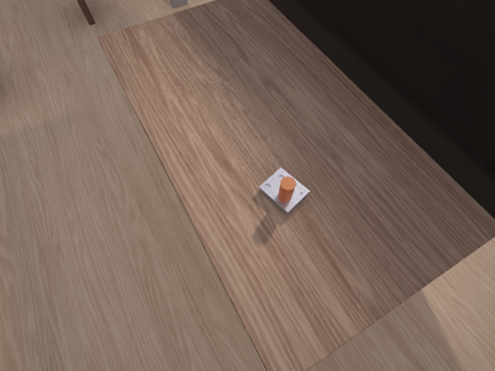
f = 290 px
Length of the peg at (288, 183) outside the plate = 0.07 m
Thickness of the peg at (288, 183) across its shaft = 0.04 m
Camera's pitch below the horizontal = 62 deg
